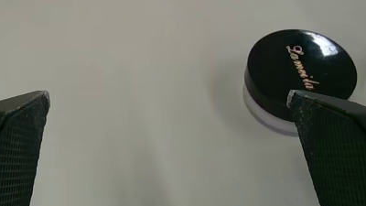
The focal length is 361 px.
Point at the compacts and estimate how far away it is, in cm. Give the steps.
Position in the image: (299, 69)
Edge pixels: (248, 107), (338, 44)
Size in the image = √((338 - 248)² + (107 - 44)²) = 110 px
Real size ≈ 5.6 cm
Depth = focal length × real size / size in the image = 361 × 5.6 / 110 = 18.4 cm
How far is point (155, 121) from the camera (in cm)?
20.6
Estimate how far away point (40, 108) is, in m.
0.096
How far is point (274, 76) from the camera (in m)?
0.178
